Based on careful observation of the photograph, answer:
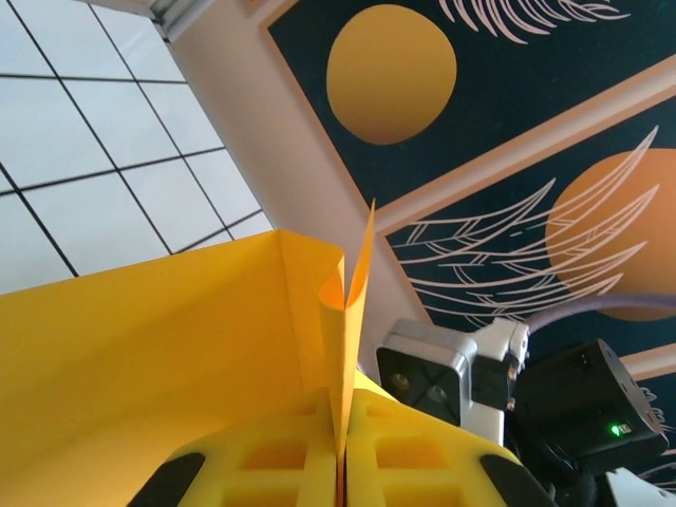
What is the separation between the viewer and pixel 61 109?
0.39 m

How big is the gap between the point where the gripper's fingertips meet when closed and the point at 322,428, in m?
0.02

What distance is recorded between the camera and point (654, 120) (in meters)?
0.49

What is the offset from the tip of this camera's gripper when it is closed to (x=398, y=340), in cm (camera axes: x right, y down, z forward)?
(2.8, 0.5, 9.9)

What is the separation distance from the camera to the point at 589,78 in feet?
1.64

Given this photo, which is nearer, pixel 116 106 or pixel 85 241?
pixel 85 241

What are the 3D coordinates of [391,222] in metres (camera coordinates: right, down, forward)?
(0.085, -0.051, 0.640)

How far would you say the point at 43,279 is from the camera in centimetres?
31.5

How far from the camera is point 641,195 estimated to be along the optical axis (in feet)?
1.72

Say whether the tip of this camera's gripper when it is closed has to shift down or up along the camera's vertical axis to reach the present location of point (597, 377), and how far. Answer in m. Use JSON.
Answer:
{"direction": "down", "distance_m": 0.032}

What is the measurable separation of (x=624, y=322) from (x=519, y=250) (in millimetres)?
177

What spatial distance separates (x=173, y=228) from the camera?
446 mm

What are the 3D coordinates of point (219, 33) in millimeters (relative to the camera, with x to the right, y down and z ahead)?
(-176, -335, 624)

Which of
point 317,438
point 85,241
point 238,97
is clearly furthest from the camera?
point 238,97

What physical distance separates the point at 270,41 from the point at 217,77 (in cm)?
10.4

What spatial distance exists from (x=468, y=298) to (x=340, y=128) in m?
0.32

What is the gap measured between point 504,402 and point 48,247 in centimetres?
34.2

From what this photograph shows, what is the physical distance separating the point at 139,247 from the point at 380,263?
1.222 ft

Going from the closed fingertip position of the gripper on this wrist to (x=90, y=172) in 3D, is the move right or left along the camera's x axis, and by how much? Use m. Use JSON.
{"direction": "left", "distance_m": 0.230}

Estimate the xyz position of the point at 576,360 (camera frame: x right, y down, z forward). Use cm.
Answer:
(14.1, 6.1, 24.2)

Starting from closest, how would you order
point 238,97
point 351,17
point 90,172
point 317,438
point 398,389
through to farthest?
point 317,438
point 398,389
point 90,172
point 351,17
point 238,97

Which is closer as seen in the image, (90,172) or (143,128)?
(90,172)

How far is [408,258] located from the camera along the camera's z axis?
25.62 inches

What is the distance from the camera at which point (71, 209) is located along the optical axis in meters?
0.36

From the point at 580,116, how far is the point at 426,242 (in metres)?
0.26

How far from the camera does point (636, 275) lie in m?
0.55

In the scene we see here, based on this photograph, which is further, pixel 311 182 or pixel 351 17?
pixel 311 182
